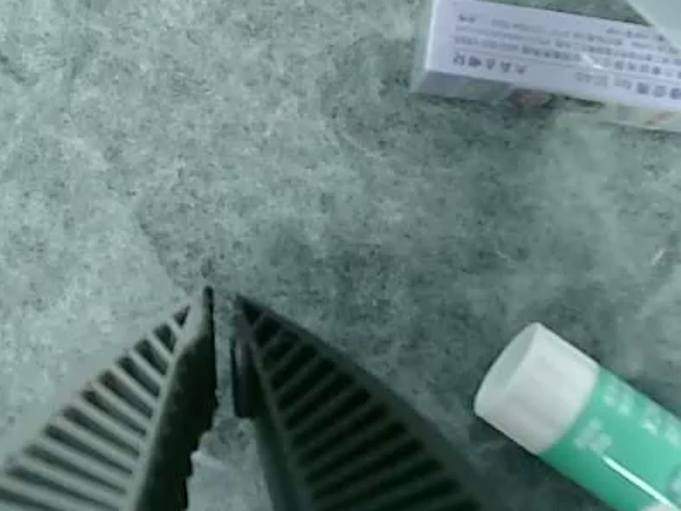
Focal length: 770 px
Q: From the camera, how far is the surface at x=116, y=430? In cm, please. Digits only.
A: 9.7
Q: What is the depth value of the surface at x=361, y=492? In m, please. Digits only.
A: 0.090
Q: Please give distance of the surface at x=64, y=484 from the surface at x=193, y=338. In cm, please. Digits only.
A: 3.4
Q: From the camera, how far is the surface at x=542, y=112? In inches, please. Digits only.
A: 6.3
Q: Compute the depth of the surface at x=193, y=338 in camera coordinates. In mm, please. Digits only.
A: 118
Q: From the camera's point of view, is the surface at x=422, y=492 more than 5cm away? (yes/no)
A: yes
